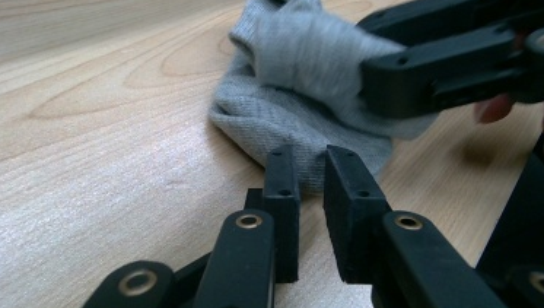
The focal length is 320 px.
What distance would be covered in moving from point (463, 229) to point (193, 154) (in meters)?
0.113

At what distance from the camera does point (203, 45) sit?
0.461 ft

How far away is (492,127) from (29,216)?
215mm

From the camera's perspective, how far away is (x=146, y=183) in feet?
0.328

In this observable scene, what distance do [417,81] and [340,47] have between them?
0.025 metres

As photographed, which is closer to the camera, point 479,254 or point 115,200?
point 115,200

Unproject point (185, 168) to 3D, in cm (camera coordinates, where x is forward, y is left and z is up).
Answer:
(10.7, 2.9, -0.5)

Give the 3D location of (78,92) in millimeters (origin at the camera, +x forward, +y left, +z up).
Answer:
(109, 67, 21)

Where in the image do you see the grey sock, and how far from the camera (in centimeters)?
(292, 117), 10.0 centimeters

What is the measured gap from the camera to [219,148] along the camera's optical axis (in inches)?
4.52

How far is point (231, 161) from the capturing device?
0.113m

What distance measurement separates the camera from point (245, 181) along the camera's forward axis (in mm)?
111

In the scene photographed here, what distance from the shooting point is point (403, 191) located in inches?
5.13

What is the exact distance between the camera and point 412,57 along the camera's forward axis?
8.8cm

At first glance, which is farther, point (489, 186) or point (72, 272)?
point (489, 186)

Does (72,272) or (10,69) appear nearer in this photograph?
(72,272)

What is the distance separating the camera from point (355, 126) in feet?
0.355

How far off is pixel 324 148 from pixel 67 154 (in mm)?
79
